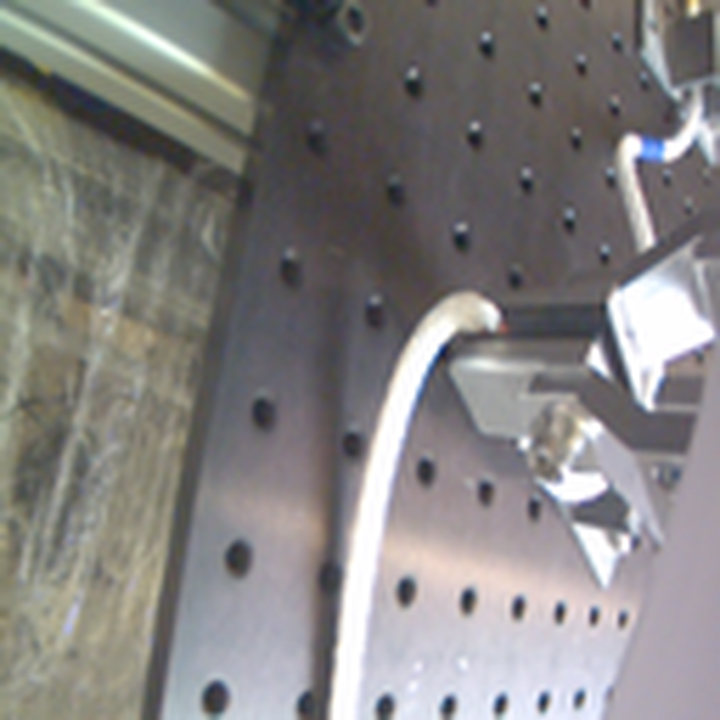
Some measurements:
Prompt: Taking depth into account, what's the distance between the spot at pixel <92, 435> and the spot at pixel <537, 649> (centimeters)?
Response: 17.3 cm

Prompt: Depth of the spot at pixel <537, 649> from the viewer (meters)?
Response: 0.185 m

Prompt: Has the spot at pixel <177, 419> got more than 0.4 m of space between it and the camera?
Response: no

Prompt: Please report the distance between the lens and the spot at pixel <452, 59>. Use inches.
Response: 6.4 in

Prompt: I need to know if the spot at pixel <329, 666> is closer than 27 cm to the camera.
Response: yes

